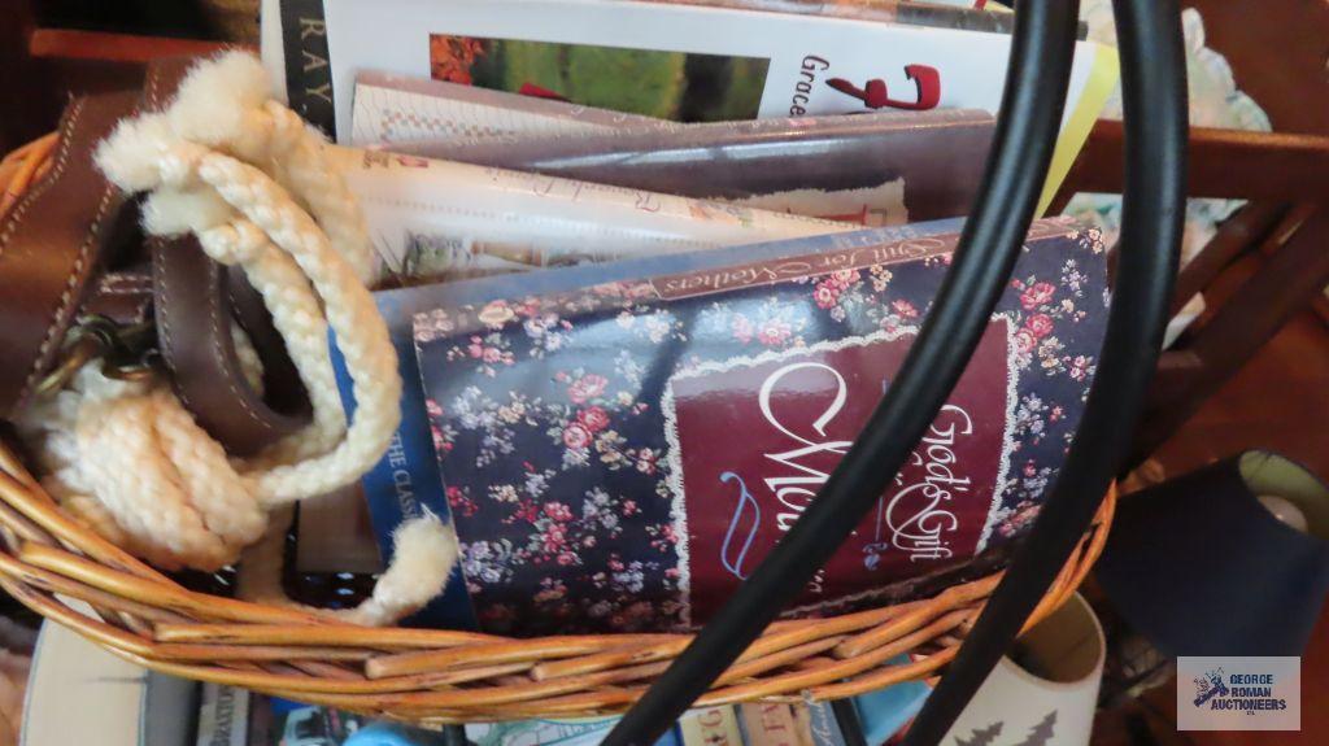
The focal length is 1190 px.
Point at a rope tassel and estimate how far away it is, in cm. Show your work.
Location: (305, 295)
Opposite edges: (232, 52), (253, 593)
Size in pixels = √((253 − 232)² + (593 − 52)²) = 541 px
Actual size ≈ 15.1 cm
Depth = focal length × actual size ÷ size in pixels = 1190 × 15.1 ÷ 541 = 33.2 cm
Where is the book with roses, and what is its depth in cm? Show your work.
Location: (739, 421)
Opposite edges: (441, 474), (1096, 357)
Size in pixels = √((1096 − 441)² + (474 − 357)²) = 665 px
Actual size ≈ 20.0 cm
Depth = focal length × actual size ÷ size in pixels = 1190 × 20.0 ÷ 665 = 35.8 cm
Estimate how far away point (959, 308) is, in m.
0.238
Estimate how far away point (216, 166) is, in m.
0.308
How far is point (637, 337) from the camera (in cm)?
34.5
